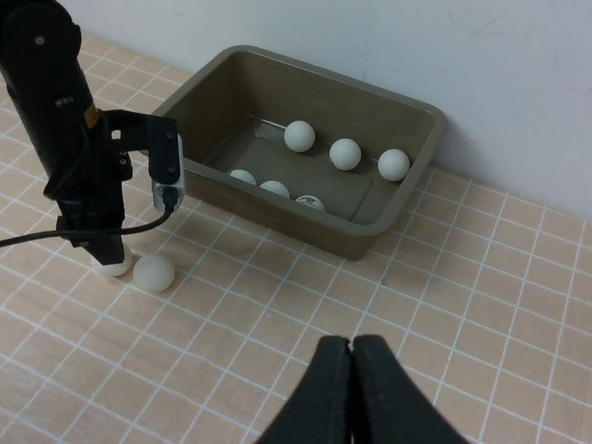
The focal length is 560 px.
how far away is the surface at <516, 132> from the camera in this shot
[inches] 25.2 in
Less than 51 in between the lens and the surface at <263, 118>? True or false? true
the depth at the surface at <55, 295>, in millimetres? 604 mm
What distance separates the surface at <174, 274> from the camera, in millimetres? 602 mm
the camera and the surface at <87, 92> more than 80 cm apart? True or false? false
